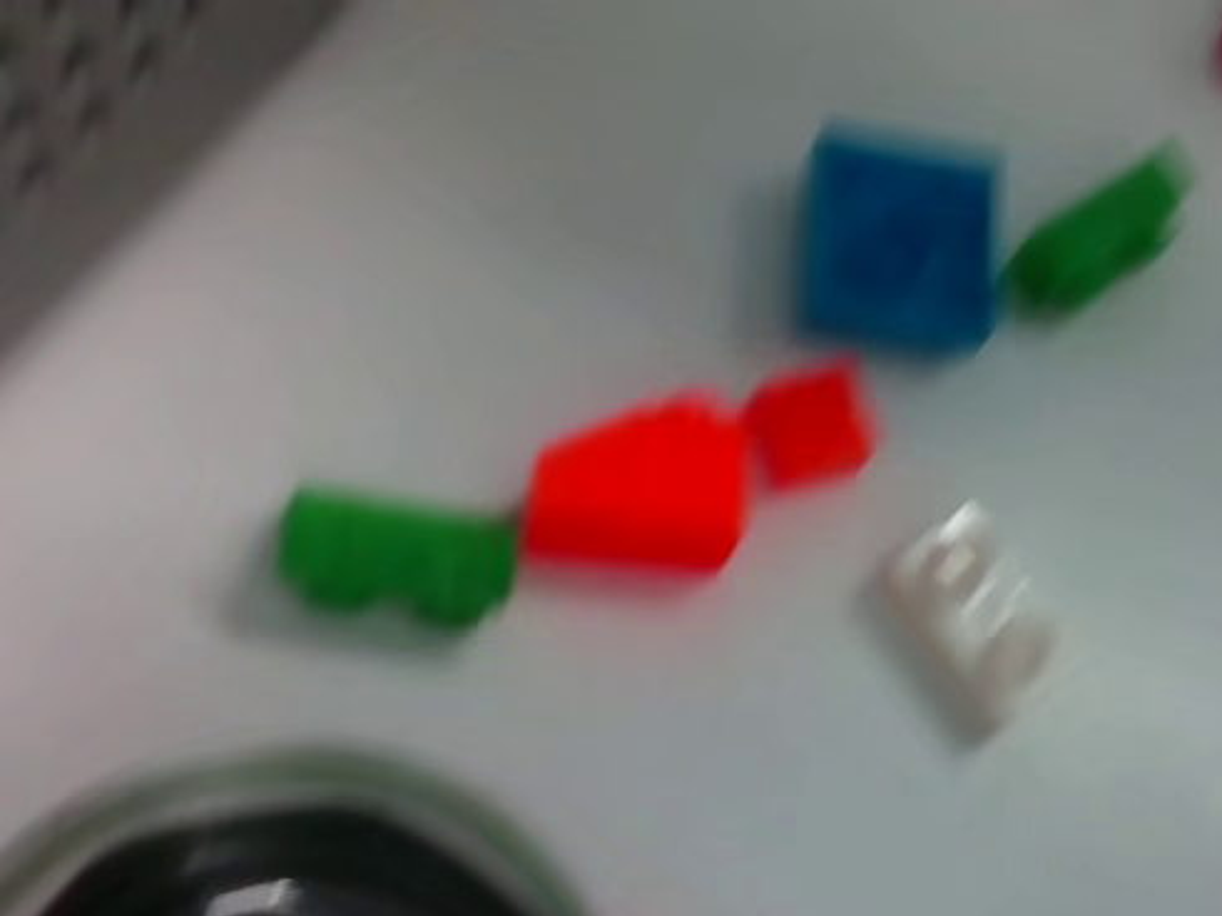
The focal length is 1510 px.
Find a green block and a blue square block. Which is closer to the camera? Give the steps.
Green block: pixel (357, 553), depth ≈ 20.8 cm
Blue square block: pixel (899, 272), depth ≈ 24.9 cm
Depths: 20.8 < 24.9
Closer to the camera: green block
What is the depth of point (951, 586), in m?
0.234
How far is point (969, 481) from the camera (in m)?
0.250
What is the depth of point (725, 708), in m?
0.228
